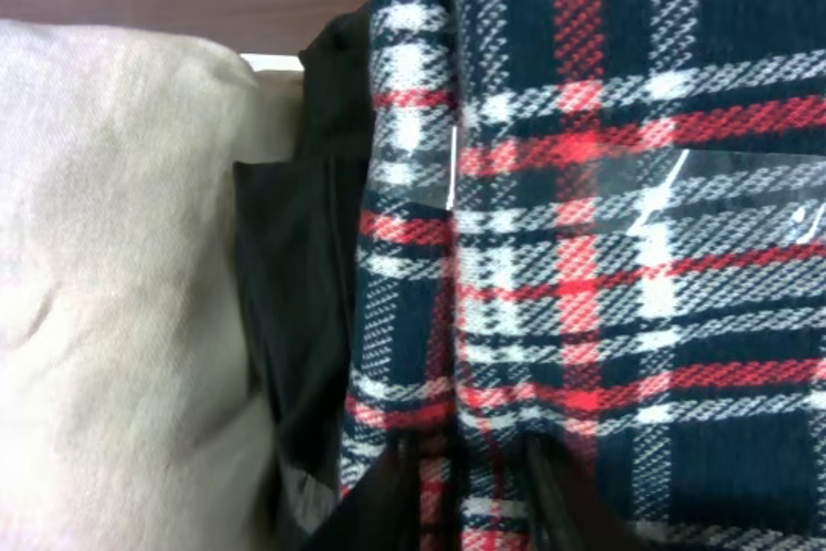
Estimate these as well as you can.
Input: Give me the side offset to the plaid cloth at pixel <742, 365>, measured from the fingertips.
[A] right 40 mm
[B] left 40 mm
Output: A
